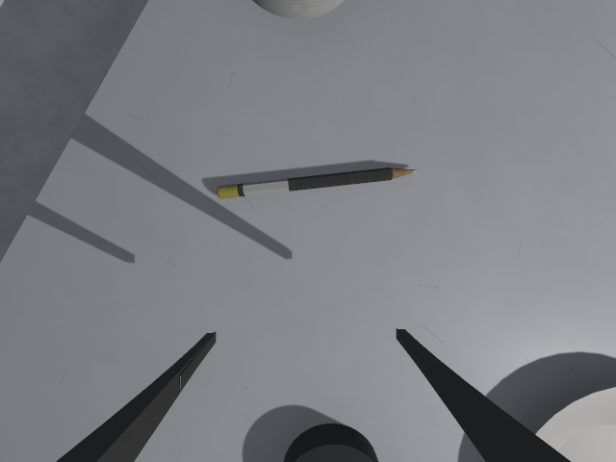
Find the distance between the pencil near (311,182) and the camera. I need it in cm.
The depth is 18.6 cm.
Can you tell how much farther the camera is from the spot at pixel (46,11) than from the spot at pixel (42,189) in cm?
Approximately 15.1 cm.
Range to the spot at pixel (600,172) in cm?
19.8 cm, roughly.
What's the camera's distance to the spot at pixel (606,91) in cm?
Approximately 19.7 cm.
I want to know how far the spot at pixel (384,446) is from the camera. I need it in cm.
The depth is 20.0 cm.
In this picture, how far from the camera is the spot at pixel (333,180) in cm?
Maybe 18.6 cm.
